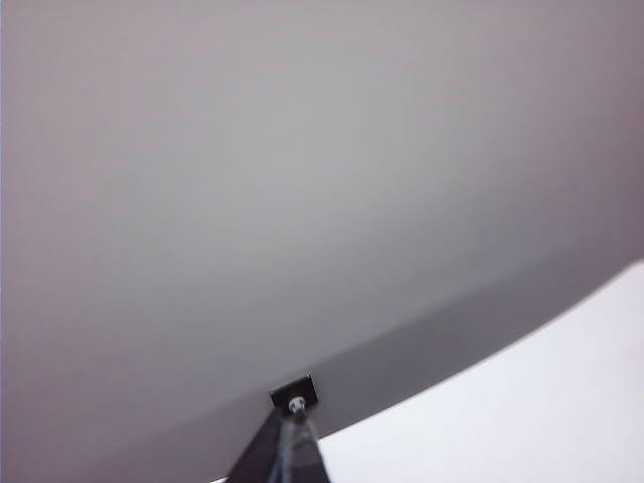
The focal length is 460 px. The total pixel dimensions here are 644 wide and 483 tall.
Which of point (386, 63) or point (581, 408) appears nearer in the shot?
point (581, 408)

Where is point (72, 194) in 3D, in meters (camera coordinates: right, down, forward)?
(-0.348, -0.065, 0.621)

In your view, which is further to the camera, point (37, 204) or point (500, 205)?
point (500, 205)

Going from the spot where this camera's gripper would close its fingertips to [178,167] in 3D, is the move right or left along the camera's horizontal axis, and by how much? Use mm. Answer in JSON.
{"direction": "left", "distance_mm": 211}

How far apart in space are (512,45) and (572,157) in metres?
0.29

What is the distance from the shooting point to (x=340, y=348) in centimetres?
91.5

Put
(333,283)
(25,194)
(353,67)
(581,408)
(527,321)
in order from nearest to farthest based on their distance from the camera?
(581,408) < (25,194) < (353,67) < (333,283) < (527,321)

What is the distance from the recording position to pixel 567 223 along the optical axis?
1.02 metres

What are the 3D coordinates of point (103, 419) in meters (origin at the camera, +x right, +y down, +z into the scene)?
(-0.368, 0.286, 0.743)

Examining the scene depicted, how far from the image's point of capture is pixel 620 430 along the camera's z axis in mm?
436

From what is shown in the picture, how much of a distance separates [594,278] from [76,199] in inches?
44.45

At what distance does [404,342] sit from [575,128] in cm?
55.5

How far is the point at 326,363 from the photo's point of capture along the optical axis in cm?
91.6

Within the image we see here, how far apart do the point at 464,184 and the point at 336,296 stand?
0.32m

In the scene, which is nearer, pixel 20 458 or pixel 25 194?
pixel 25 194

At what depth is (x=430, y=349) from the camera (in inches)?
40.54

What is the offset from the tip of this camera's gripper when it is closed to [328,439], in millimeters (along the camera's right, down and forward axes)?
(7, 171, 392)

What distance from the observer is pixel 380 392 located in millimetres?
1029

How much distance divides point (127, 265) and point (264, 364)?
0.31m

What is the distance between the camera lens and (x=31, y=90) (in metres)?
0.57

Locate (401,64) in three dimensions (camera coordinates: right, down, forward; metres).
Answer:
(0.113, -0.281, 0.723)

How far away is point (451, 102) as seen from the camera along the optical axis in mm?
782

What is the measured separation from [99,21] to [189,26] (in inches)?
4.27

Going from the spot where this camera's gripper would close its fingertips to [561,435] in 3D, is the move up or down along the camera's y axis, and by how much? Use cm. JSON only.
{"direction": "down", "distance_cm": 14.8}

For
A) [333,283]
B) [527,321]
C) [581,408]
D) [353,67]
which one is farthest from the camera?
[527,321]

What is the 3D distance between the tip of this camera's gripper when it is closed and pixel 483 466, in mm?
409

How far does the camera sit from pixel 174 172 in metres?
0.66
